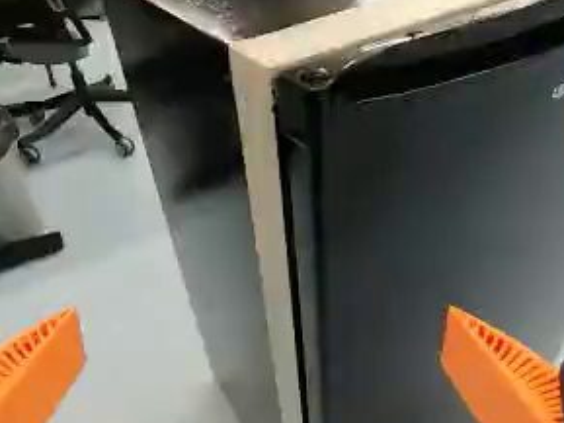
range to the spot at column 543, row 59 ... 30.9 centimetres
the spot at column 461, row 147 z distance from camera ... 31.2 centimetres
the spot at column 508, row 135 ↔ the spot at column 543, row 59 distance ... 5.3 centimetres
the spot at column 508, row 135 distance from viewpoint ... 33.4 centimetres
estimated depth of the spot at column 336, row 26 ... 28.7 centimetres
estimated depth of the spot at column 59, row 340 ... 16.0 centimetres
